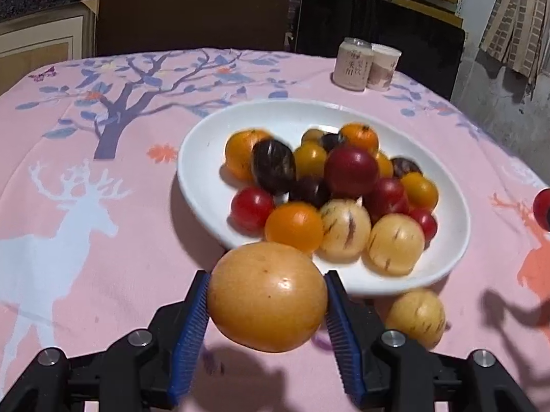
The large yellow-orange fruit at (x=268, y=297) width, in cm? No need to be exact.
about 4 cm
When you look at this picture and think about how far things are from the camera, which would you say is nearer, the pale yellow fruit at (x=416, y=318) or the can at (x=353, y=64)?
the pale yellow fruit
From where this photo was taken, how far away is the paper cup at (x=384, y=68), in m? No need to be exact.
about 0.53 m
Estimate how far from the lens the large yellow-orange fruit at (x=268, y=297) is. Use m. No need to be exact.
about 0.10 m
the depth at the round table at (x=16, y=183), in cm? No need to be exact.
about 22 cm
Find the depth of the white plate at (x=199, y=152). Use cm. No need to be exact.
about 26 cm
